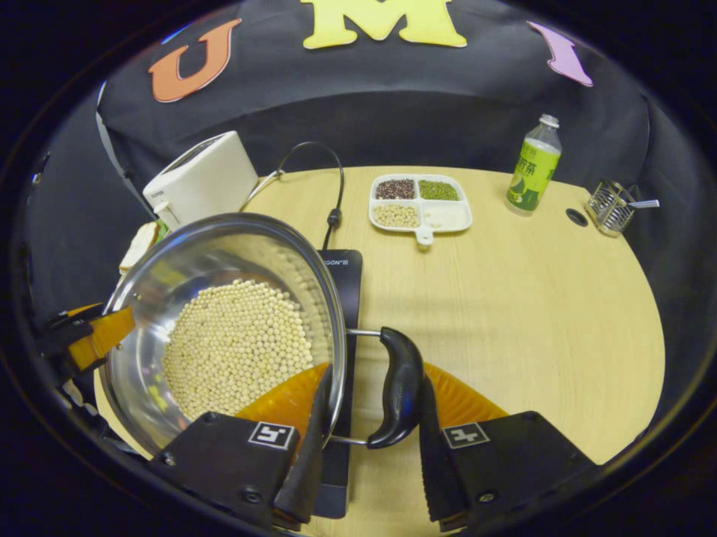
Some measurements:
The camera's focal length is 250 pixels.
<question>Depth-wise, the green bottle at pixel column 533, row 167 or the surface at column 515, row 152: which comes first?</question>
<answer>the green bottle at pixel column 533, row 167</answer>
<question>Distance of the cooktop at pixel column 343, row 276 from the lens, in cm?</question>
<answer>Its depth is about 23.8 centimetres.</answer>
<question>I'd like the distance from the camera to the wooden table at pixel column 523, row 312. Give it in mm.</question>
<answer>Estimated at 244 millimetres.</answer>
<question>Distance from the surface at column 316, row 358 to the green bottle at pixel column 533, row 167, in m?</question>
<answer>Estimated: 0.411 metres.</answer>
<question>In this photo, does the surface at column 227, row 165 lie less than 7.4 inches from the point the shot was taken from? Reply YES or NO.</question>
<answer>NO</answer>
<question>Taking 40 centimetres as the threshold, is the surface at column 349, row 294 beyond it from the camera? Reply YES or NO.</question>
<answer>NO</answer>
